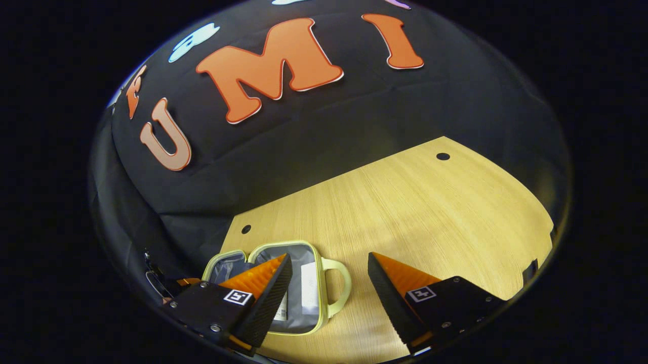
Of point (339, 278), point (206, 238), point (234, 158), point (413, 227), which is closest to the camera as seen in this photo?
point (339, 278)

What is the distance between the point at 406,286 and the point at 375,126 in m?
0.518

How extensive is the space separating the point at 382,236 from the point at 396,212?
90mm

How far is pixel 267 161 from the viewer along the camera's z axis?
19.97 inches

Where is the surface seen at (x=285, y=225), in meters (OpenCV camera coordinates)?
(-0.139, 0.152, 0.525)

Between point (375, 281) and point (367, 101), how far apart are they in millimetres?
493

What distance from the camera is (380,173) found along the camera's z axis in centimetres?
55.4

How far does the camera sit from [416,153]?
0.557 m

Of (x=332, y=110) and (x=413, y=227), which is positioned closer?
(x=413, y=227)

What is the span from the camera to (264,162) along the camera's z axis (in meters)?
0.508

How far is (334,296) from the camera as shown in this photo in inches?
11.13

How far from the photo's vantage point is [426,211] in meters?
0.373

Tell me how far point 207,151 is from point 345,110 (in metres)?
0.464

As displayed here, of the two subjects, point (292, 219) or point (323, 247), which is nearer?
point (323, 247)

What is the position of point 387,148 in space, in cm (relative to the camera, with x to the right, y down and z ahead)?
(23.6, -16.6, 56.7)

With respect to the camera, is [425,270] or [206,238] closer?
[425,270]

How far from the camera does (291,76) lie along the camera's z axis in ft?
1.041

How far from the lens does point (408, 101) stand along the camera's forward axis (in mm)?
416

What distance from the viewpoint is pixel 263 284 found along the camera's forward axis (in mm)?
89

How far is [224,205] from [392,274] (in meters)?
0.693

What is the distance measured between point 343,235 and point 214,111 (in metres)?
0.550

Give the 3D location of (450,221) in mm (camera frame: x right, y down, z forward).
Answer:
(322, 102, 313)

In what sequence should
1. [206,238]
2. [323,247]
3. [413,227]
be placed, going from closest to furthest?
[413,227]
[323,247]
[206,238]
